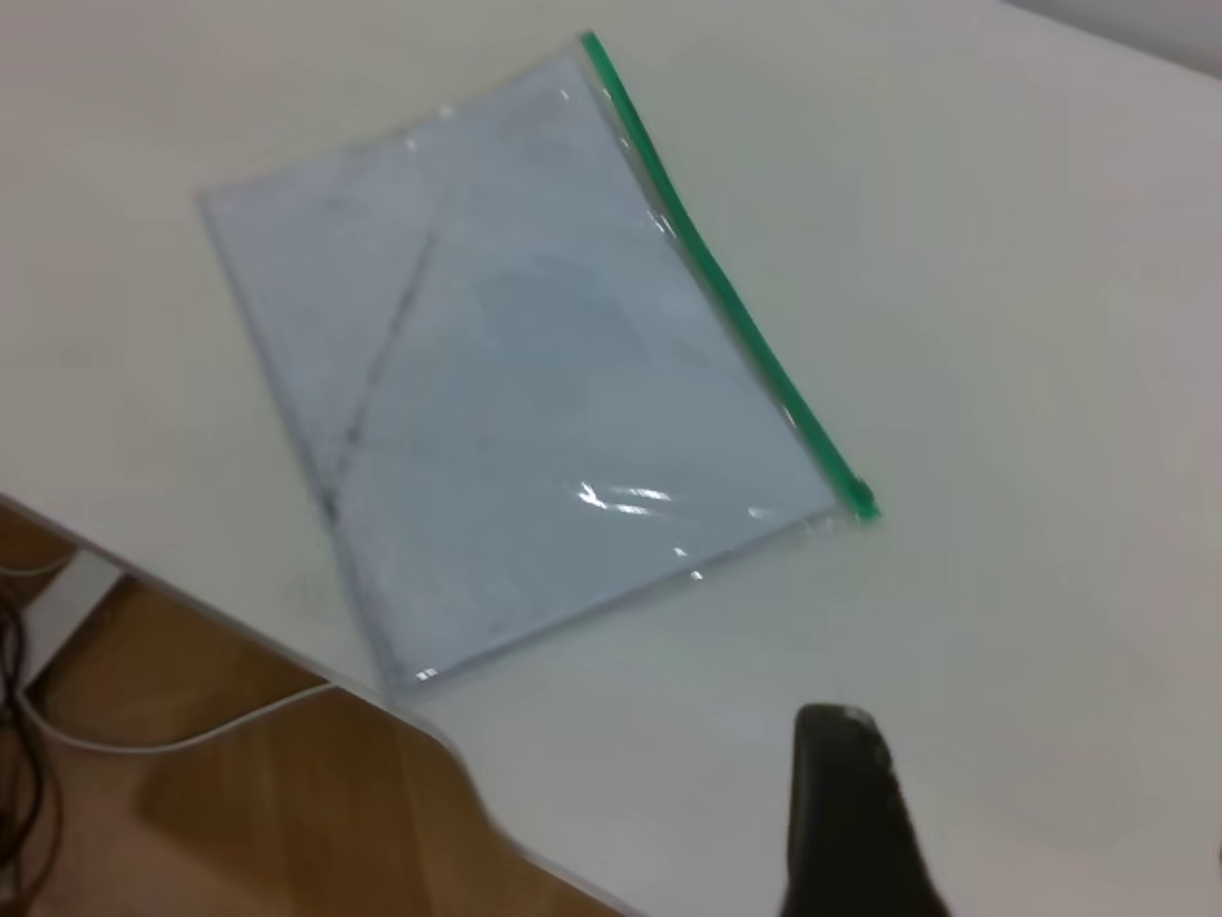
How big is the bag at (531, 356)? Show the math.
Actual span ≈ 23.4 cm
Endpoints: (298, 454), (725, 276)
Apparent span = √((725 − 298)² + (454 − 276)²) = 463 px
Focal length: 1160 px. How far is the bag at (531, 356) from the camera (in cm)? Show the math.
Distance from the camera = focal length × actual span / apparent span = 1160 × 23.4 / 463 = 58.6 cm
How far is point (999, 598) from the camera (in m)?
0.52
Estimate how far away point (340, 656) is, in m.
0.50
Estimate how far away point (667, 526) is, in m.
0.53
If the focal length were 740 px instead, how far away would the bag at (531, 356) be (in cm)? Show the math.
Distance from the camera = focal length × actual span / apparent span = 740 × 23.4 / 463 = 37.4 cm
